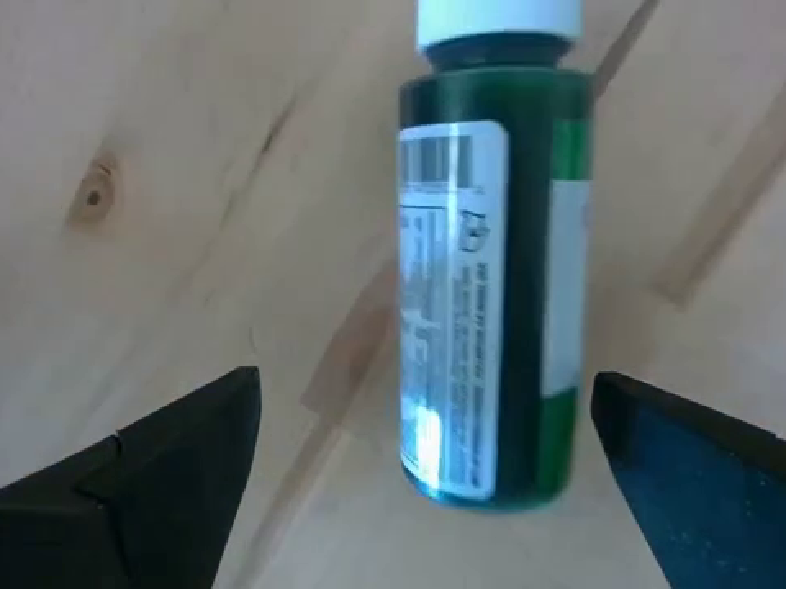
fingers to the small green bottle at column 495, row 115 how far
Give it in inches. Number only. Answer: 2.2
